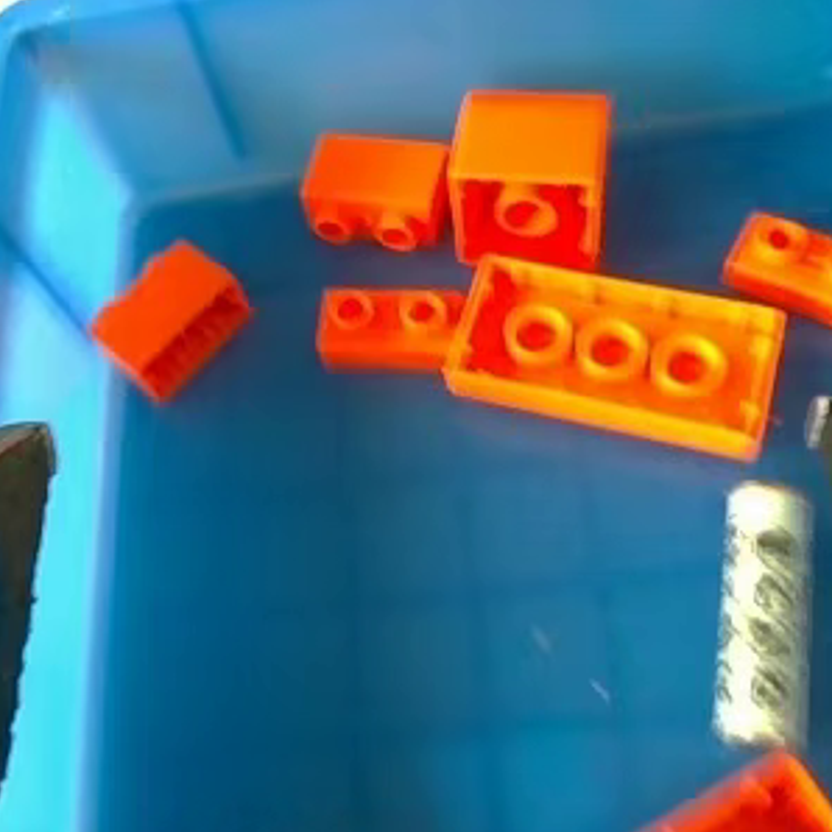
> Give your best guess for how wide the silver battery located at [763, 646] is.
1.4 centimeters
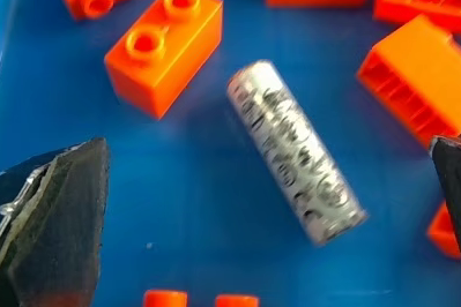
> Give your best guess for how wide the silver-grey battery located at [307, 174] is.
1.6 centimeters
